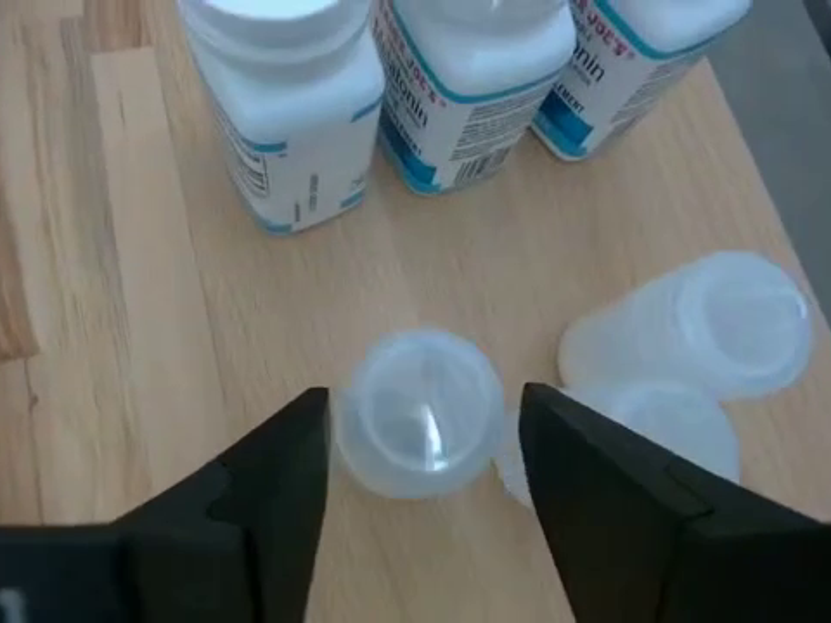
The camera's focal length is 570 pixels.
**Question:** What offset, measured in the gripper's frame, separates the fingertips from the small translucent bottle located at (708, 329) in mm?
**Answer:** Right 61 mm, up 11 mm, forward 14 mm.

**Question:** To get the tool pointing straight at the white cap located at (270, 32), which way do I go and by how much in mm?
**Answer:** Left 29 mm, up 68 mm.

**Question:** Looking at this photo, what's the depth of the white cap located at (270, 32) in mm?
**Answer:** 103 mm.

